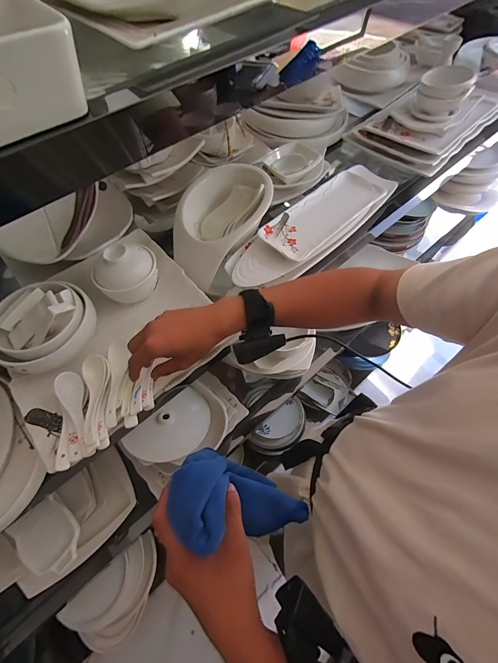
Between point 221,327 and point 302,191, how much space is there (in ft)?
1.704

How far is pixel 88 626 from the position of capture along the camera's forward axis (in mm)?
902

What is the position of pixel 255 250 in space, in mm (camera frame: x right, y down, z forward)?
(13, -164, 589)

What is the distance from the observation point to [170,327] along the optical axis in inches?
14.07

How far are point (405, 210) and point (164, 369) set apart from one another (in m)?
0.767

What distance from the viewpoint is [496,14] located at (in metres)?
1.115

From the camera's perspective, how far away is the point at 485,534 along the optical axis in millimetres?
172

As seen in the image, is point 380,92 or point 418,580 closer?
point 418,580

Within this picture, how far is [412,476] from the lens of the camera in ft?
0.798

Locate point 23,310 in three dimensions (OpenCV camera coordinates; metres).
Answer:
(-0.337, -0.032, 0.436)

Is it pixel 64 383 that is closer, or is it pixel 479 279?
pixel 479 279

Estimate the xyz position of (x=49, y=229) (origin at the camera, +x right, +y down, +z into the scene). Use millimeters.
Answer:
(-325, -166, 472)

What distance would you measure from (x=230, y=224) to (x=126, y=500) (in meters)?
0.680

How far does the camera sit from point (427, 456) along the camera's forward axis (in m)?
0.236

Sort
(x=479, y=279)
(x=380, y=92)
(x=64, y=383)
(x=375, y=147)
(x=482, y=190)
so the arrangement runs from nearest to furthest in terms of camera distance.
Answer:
(x=479, y=279) < (x=64, y=383) < (x=375, y=147) < (x=380, y=92) < (x=482, y=190)

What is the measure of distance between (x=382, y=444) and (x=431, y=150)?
0.722 meters

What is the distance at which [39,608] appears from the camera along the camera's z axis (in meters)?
0.634

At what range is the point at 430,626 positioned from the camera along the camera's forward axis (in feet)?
0.590

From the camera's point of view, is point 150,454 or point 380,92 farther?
point 380,92

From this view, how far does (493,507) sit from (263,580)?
131.3 centimetres

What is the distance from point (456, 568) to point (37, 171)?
2.672 feet

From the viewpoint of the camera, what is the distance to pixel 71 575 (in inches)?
26.39

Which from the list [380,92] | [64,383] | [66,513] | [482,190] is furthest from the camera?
[482,190]
